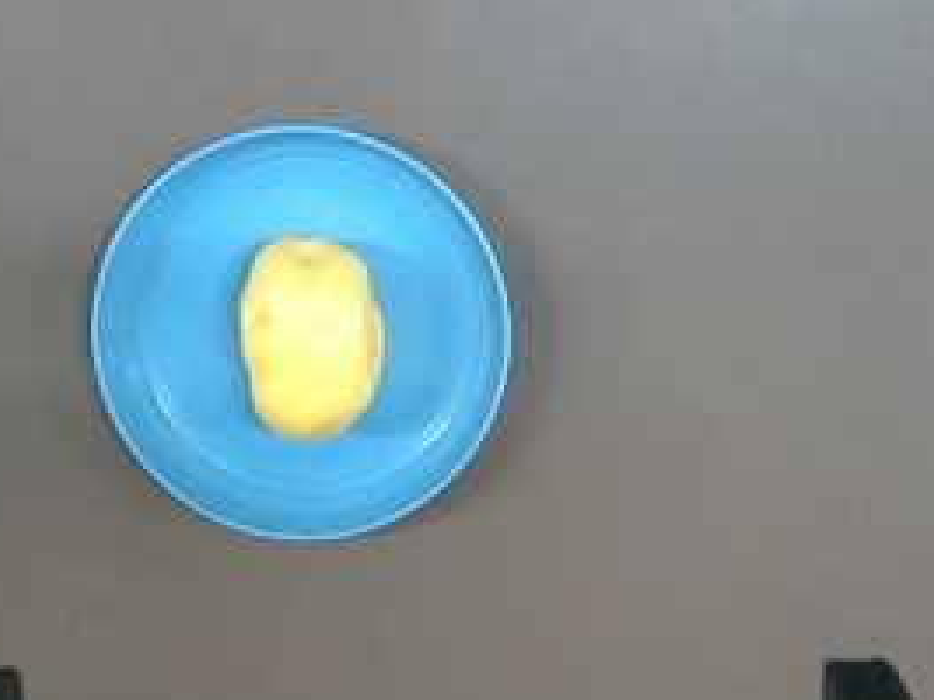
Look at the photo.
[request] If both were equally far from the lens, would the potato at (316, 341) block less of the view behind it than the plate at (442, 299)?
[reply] yes
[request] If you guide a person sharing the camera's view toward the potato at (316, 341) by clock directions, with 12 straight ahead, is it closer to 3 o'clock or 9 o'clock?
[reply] 9 o'clock
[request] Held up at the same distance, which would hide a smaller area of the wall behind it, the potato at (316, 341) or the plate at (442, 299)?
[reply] the potato
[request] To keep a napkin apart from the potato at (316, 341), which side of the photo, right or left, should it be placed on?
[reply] right
